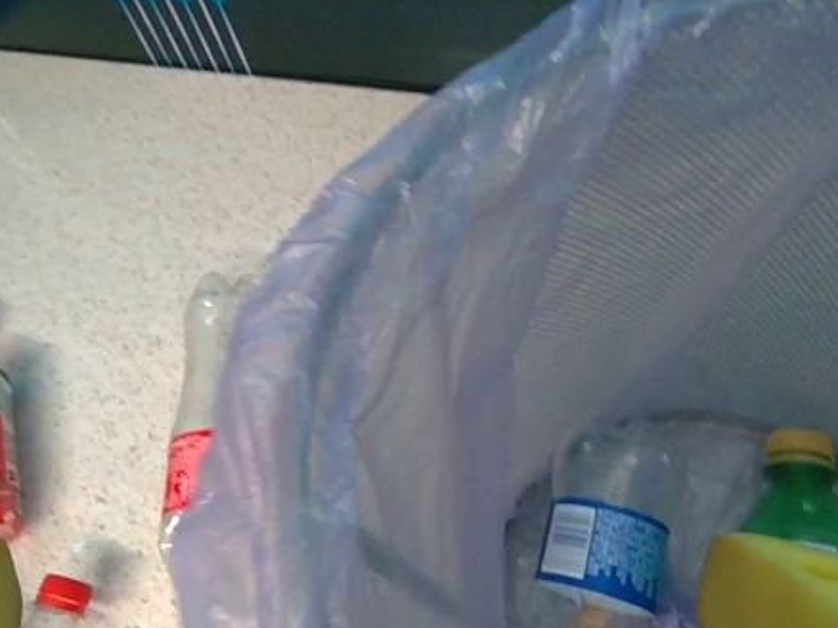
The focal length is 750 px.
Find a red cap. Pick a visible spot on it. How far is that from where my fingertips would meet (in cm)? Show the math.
Where the fingertips would meet: at (356, 575), depth ≈ 9.3 cm
Red cap: at (64, 594), depth ≈ 42.7 cm
Forward = object depth − fingertip depth = 42.7 − 9.3 = 33.4 cm
Right of the fingertips ≈ -16.3 cm
Down from the fingertips ≈ 13.6 cm
Straight-line distance = √(forward² + right² + down²) = √(33.4² + (-16.3)² + 13.6²) = 39.6 cm
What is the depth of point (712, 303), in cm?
31.4
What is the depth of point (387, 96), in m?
0.626
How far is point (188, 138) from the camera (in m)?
0.663
